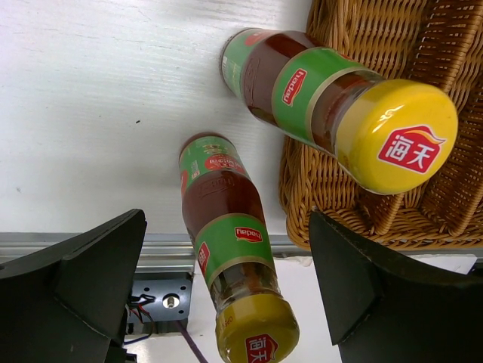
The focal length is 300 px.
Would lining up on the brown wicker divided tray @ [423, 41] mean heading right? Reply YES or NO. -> YES.
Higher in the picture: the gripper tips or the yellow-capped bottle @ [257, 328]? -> The gripper tips.
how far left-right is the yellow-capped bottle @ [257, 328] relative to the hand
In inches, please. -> Right by 0.5 inches.
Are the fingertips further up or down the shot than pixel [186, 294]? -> Up.
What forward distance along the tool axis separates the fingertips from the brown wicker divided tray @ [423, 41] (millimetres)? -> 170 millimetres.
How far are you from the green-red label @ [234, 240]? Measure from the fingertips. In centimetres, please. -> 1.3 centimetres.
